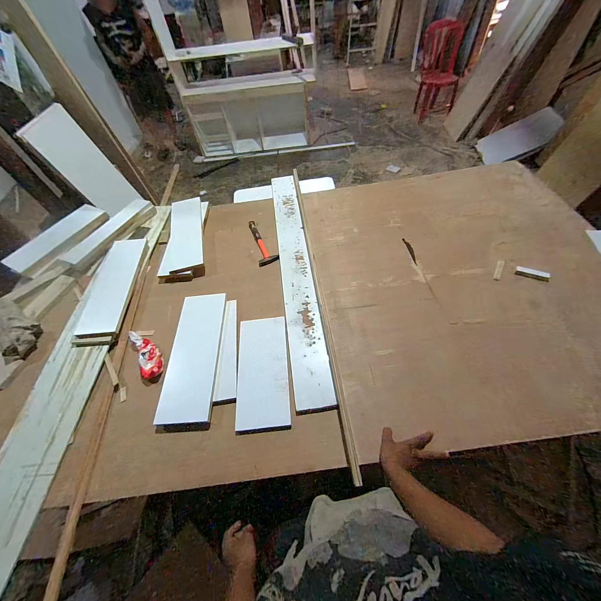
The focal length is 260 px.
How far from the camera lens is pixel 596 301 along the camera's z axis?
904 mm

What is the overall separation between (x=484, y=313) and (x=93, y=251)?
1660mm

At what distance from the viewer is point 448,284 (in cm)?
104.5

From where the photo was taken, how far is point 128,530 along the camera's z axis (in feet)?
2.270

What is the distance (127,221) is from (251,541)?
1.358 meters

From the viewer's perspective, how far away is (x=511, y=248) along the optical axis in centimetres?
108.1

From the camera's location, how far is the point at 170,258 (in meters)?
1.158

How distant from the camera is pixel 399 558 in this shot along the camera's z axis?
317mm

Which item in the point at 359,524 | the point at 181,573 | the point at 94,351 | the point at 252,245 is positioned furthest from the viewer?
the point at 252,245

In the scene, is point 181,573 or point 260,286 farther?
point 260,286

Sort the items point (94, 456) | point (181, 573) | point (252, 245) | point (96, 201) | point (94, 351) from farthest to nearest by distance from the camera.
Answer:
point (96, 201), point (252, 245), point (94, 351), point (94, 456), point (181, 573)

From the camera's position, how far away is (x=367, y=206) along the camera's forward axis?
1318mm

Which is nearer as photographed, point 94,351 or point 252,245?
point 94,351

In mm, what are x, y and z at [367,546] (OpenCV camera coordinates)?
(94, 345, 370)

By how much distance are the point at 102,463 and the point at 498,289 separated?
1420 millimetres

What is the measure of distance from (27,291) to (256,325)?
3.325ft

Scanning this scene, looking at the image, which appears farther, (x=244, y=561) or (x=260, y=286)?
(x=260, y=286)

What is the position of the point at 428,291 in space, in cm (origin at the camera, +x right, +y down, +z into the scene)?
(47.1, -3.4, 96.9)

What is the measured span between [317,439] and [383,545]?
40.0 centimetres

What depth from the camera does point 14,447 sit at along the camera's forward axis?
0.784 metres

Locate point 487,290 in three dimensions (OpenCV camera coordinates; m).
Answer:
(0.712, -0.038, 1.002)

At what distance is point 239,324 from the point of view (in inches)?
37.66

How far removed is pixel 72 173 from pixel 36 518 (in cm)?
155.6
